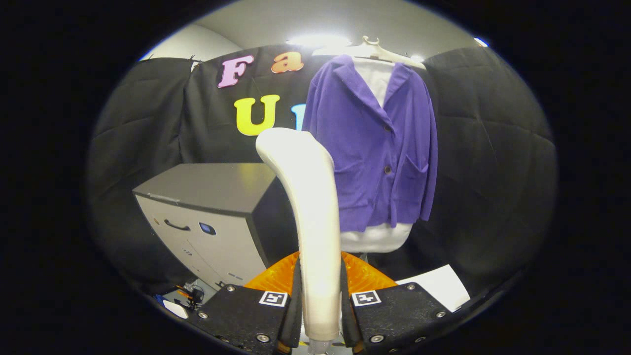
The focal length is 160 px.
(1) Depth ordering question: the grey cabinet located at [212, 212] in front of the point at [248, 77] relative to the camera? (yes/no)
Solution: yes
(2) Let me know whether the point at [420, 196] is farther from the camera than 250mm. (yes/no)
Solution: yes
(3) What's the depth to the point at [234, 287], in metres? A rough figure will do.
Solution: 0.06m
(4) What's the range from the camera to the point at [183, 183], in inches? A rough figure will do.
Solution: 14in
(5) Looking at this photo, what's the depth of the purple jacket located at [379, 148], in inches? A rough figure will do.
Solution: 14in
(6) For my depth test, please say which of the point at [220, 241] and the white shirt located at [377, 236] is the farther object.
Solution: the white shirt located at [377, 236]
